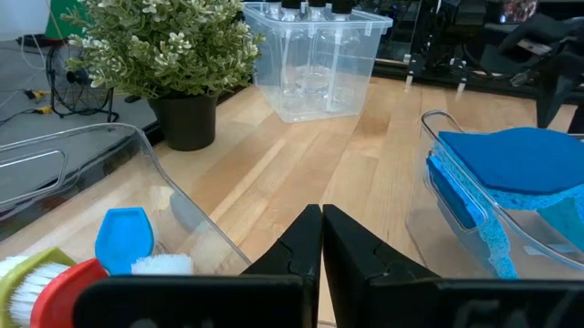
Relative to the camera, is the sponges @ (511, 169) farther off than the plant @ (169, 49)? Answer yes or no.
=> no
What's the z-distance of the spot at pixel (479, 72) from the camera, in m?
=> approximately 0.669 meters
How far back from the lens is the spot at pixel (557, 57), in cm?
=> approximately 32.1 centimeters
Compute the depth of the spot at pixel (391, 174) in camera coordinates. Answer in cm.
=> approximately 36.7 centimeters
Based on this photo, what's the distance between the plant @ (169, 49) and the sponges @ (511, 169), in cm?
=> approximately 28.9 centimeters
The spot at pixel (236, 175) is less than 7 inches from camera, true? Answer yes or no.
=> no
